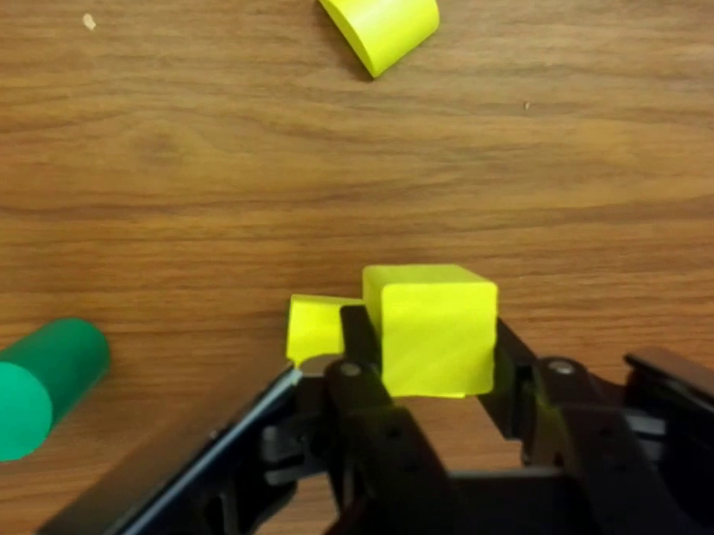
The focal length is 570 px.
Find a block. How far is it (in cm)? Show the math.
Location: (430, 300)
Edges: (376, 330), (495, 330)
Apparent size = 495 - 376 = 119 px
Physical size ≈ 3.1 cm
Depth = focal length × physical size / apparent size = 570 × 3.1 / 119 = 14.8 cm
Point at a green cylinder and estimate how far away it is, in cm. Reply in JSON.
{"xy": [15, 393], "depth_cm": 16.7}
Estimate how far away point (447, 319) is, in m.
0.148
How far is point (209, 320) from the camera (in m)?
0.231
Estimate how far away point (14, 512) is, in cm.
23.8
